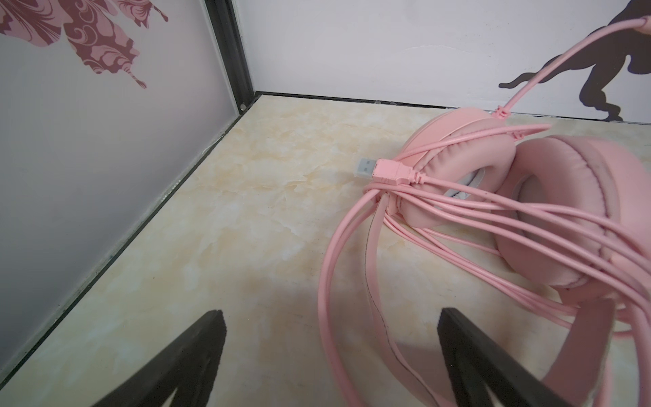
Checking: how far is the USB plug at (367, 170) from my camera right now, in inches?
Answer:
Depth: 6.7 inches.
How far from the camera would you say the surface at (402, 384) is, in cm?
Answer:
The camera is 14.4 centimetres from the surface at (402, 384).
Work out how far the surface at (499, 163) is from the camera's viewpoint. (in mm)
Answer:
Somewhere near 162 millimetres.
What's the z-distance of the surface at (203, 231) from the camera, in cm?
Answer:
Approximately 22.3 centimetres.
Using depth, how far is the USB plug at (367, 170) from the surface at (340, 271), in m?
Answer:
Straight line: 0.084 metres.
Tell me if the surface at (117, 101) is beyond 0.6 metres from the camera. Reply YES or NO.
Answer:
NO
